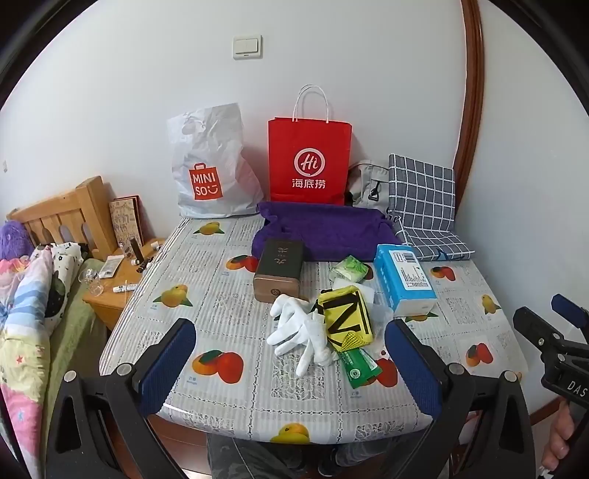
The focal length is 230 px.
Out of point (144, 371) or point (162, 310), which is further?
point (162, 310)

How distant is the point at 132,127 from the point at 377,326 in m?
0.976

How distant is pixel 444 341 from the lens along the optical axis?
341mm

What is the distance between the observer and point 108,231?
0.738 meters

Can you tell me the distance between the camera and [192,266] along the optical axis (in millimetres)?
482

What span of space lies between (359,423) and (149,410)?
0.301 meters

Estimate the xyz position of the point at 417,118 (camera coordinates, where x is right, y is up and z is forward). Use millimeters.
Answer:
(441, 481, 591)

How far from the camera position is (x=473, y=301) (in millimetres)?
414

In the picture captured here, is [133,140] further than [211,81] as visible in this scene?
Yes

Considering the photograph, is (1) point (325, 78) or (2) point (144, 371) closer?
(2) point (144, 371)

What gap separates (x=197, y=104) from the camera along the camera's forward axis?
56.7 centimetres

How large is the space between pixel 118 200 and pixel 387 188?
3.339 ft

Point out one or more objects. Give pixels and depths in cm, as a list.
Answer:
- yellow pouch [346,316]: 35.0 cm
- purple cloth bin [324,230]: 60.4 cm
- dark box [278,271]: 39.3 cm
- small green tissue pack [350,268]: 46.7 cm
- blue tissue pack [405,279]: 39.0 cm
- green packet [359,366]: 31.4 cm

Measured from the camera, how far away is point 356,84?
0.539 metres

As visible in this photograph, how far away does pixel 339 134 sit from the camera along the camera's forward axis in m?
0.543

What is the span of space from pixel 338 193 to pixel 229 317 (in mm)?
473

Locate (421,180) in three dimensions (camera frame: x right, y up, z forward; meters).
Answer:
(0.394, 0.229, 0.575)

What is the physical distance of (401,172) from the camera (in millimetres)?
563
